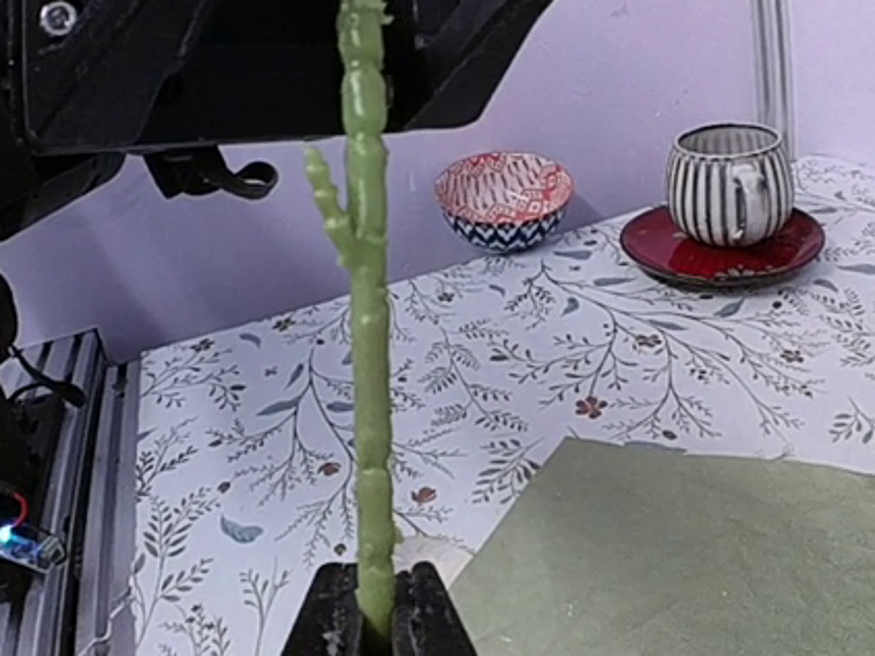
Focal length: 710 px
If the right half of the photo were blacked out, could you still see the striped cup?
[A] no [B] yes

A

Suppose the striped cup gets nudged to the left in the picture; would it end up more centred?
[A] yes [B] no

A

